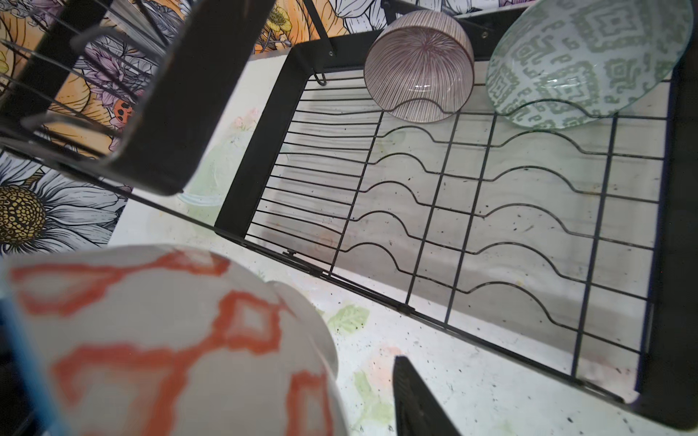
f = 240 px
If I'm looking through this camera, how far away is the spot at pixel (478, 115), in centimeters?
Roughly 26.7 cm.

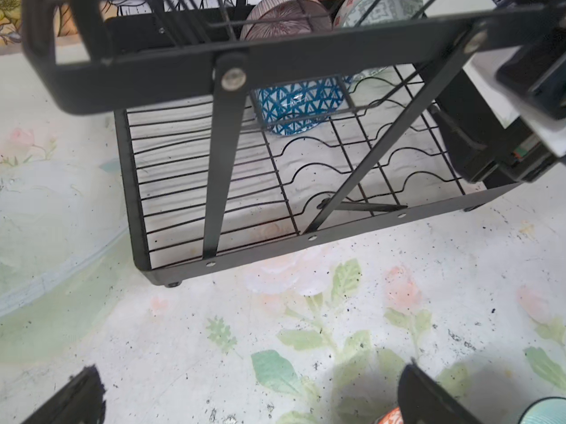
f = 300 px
If I'm looking through this camera, how far away is the spot at pixel (435, 334), in centimeters?
Roughly 33.5 cm.

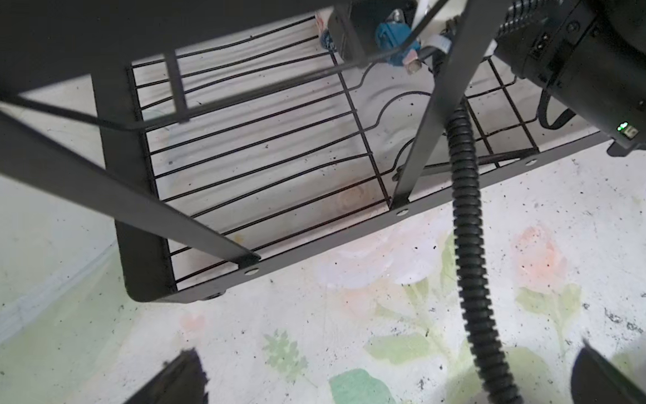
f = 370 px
If I'm looking through this camera, how far away is the spot at pixel (453, 117), in centimeters?
Roughly 13.0 cm.

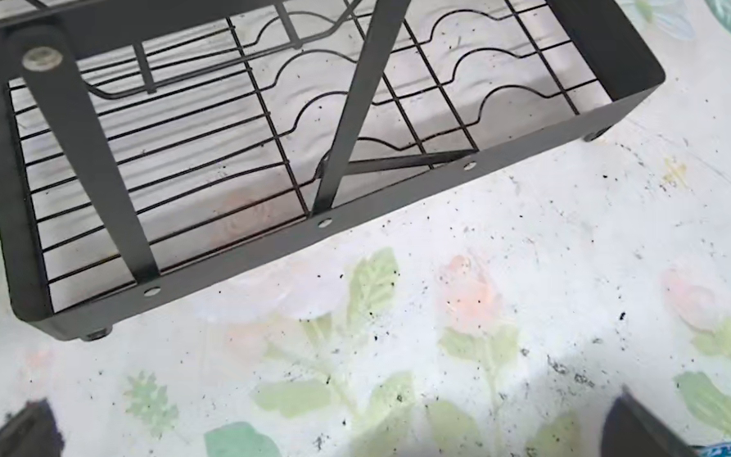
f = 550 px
If I'm looking through this camera, how far away is the spot at pixel (454, 453), in centimeters?
Roughly 34.7 cm.

